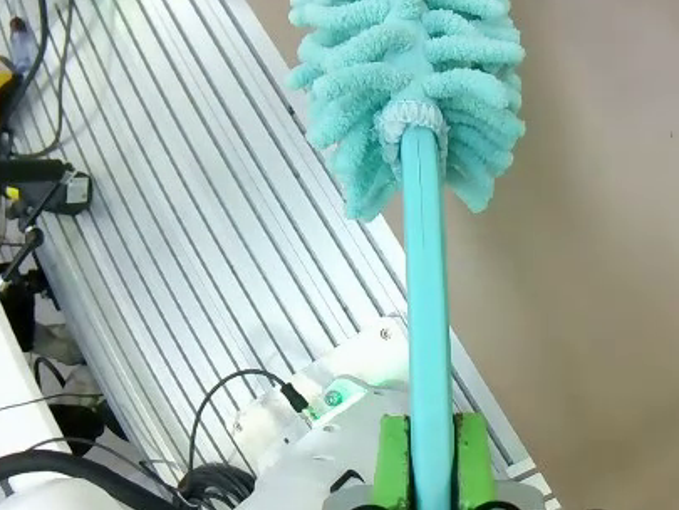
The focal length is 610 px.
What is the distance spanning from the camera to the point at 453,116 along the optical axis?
15.1 centimetres

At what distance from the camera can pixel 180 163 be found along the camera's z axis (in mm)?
644

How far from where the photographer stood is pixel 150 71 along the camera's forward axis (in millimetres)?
653

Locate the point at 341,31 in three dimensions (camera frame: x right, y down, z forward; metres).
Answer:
(0.000, -0.059, 0.153)

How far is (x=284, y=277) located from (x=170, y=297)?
15.8cm

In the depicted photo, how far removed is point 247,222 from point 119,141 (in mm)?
208

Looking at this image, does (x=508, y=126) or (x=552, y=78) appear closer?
(x=508, y=126)

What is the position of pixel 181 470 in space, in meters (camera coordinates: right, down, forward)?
(-0.198, 0.262, 0.698)

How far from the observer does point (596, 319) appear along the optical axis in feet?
1.128

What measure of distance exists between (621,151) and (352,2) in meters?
0.237

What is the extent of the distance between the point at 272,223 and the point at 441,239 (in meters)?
0.470

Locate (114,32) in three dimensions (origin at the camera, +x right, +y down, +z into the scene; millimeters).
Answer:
(-278, -270, 674)

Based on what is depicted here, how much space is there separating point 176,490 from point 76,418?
2.179 ft

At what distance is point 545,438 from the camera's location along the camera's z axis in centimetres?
36.6

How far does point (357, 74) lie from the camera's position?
144 mm

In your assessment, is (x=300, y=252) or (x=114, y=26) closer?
(x=300, y=252)

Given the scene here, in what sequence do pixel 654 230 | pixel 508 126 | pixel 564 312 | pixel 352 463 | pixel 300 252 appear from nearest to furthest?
pixel 508 126, pixel 654 230, pixel 564 312, pixel 352 463, pixel 300 252

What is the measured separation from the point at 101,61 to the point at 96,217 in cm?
19.2

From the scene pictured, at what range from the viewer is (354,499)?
0.369ft

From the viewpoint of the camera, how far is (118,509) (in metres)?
0.298

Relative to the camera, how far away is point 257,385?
0.627 m

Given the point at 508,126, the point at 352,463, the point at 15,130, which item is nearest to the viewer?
the point at 508,126

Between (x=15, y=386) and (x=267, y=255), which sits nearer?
(x=267, y=255)
